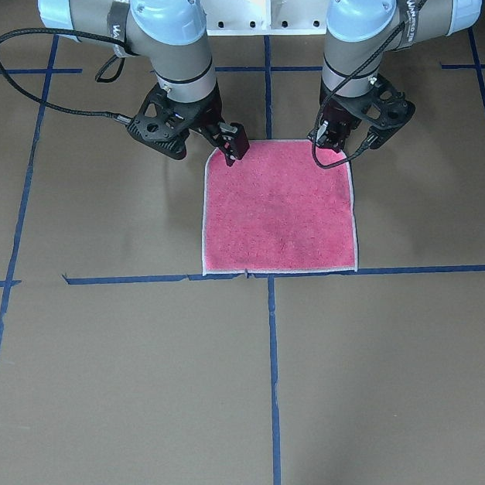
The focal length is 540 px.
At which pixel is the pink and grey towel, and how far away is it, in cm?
(268, 206), 88.4 cm
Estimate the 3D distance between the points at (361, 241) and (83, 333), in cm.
44.0
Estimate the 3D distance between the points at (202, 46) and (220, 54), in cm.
39.9
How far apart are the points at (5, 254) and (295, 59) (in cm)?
59.5
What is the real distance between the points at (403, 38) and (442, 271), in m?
0.378
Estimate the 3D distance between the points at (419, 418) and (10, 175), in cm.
74.6
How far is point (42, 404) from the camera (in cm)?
74.6
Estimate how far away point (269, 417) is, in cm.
74.9
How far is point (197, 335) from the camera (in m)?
0.789
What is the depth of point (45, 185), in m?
0.880
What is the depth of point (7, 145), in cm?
91.2
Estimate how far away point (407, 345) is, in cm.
79.8
